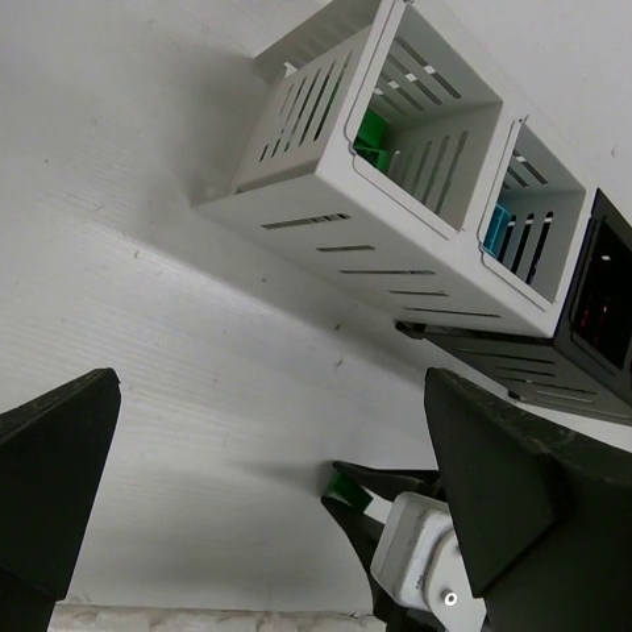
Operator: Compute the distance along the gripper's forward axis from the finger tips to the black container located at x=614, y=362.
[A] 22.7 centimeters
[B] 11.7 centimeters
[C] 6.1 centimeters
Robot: [B]
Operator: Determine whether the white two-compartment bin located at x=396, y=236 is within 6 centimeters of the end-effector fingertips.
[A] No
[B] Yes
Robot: [A]
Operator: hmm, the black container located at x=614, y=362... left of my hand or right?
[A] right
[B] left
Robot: [A]
